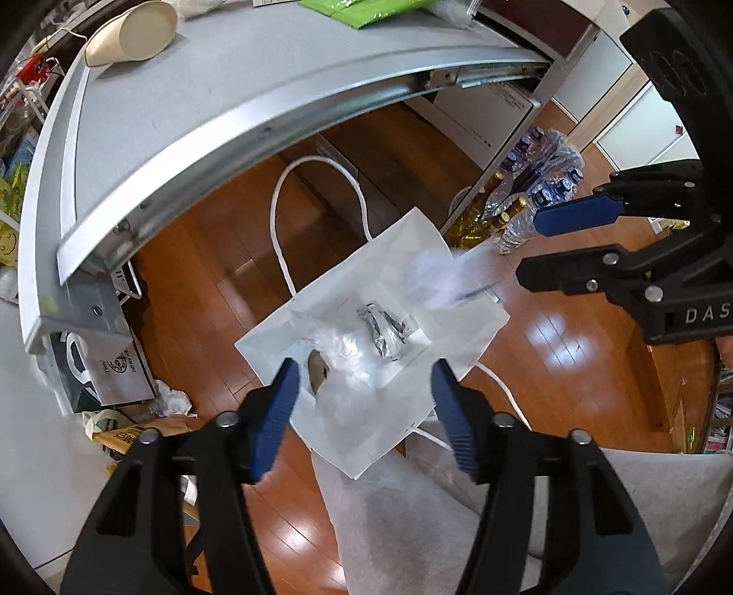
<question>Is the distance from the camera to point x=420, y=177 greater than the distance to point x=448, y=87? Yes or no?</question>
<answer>Yes.</answer>
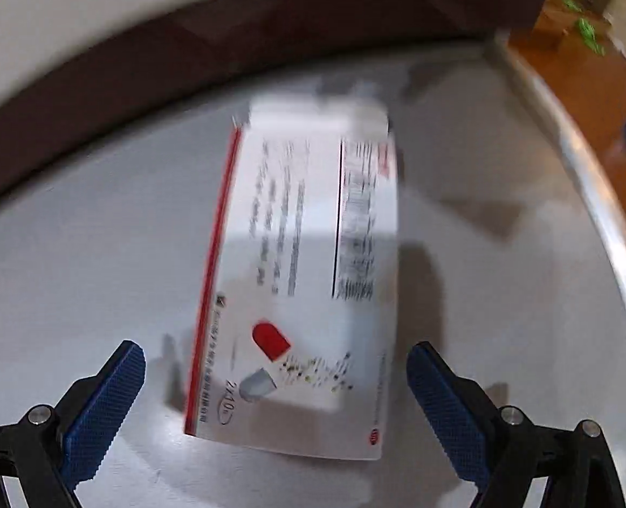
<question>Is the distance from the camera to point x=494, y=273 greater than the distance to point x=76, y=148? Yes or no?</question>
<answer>No.</answer>
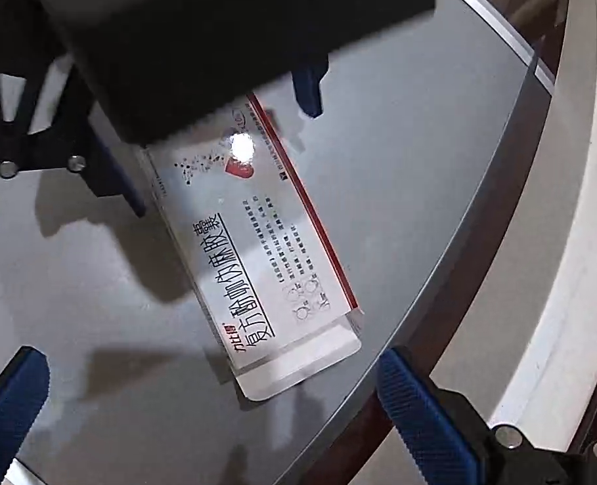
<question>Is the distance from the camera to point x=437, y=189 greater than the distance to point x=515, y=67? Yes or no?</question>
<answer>No.</answer>
